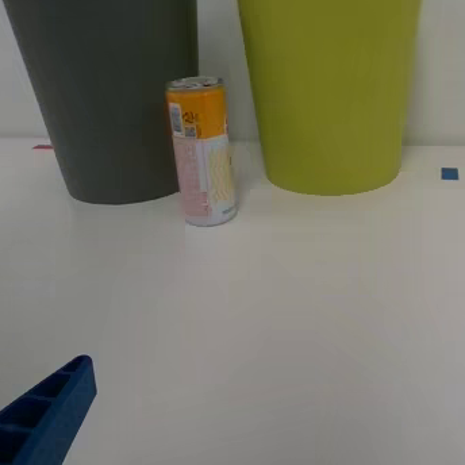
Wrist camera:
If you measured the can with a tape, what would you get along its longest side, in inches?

5.4 inches.

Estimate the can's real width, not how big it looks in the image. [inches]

1.9 inches.

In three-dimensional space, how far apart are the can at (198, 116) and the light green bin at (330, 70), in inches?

5.2 inches.

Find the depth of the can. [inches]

18.3 inches.

